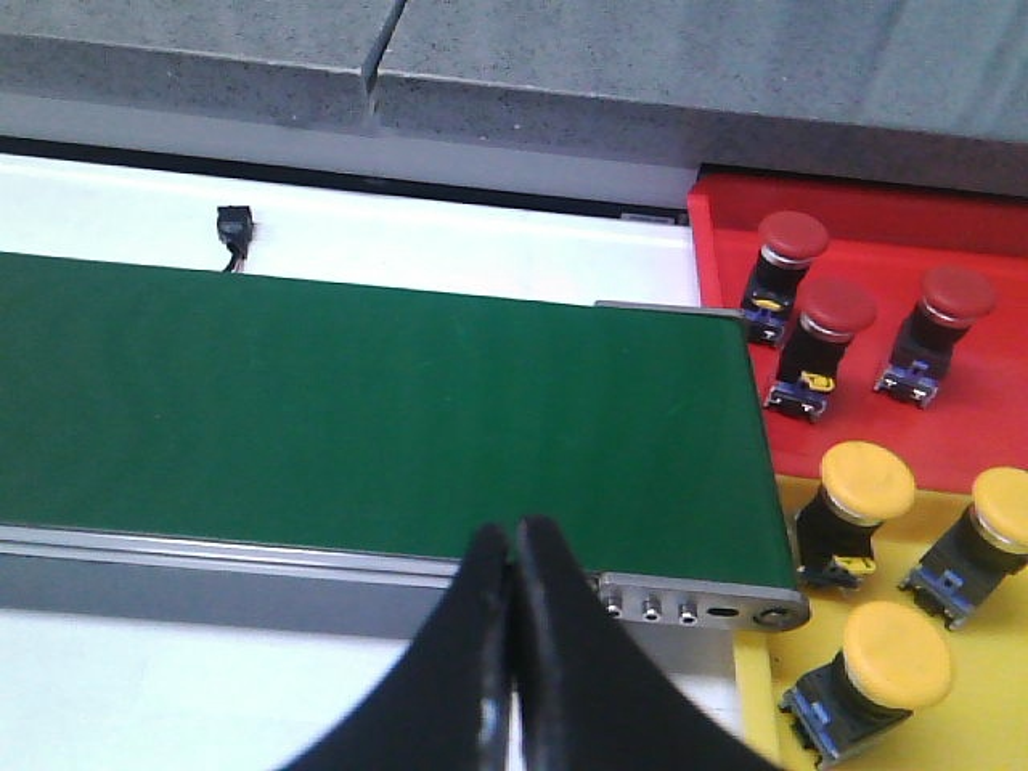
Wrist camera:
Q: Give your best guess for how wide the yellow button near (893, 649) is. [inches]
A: Roughly 1.4 inches.
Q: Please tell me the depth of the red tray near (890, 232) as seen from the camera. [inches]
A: Estimated at 21.6 inches.
